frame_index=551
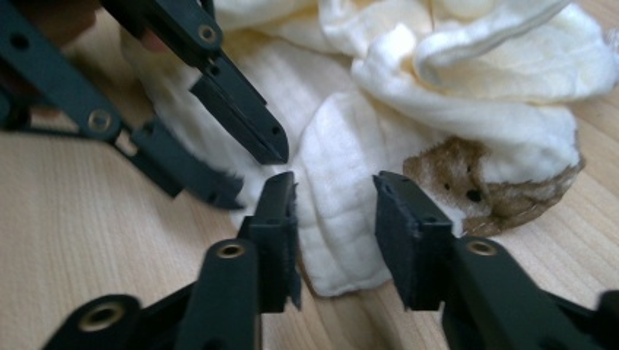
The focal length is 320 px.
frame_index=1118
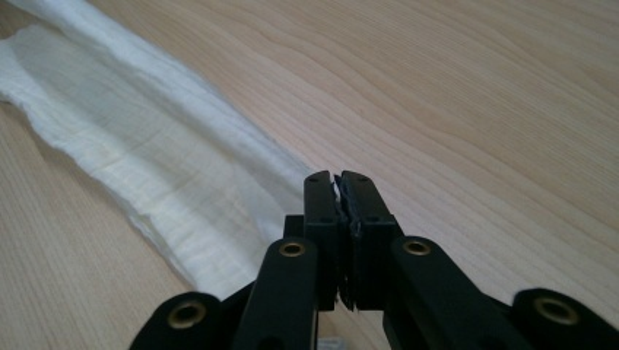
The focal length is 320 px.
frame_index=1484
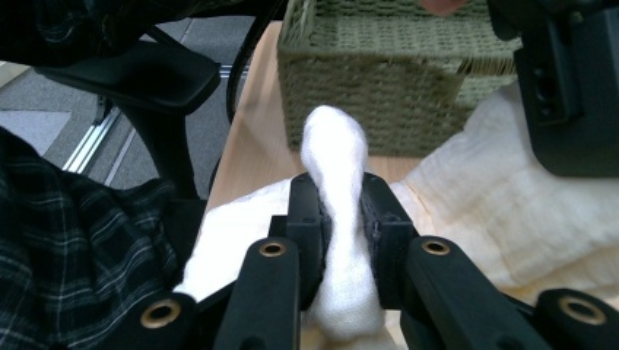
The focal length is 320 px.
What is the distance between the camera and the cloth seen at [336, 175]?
9.2 cm
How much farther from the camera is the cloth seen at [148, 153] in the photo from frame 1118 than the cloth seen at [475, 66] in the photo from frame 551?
8.9 cm
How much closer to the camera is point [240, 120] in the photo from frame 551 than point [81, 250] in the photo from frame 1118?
4.3 cm
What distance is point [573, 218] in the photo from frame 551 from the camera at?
10.8 cm
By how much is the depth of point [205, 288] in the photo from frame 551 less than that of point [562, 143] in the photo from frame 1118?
12.6 cm
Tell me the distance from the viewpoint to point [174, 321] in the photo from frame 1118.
5.5 cm
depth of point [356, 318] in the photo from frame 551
10.1 cm
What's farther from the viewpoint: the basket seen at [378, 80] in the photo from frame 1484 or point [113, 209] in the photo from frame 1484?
Point [113, 209] in the photo from frame 1484
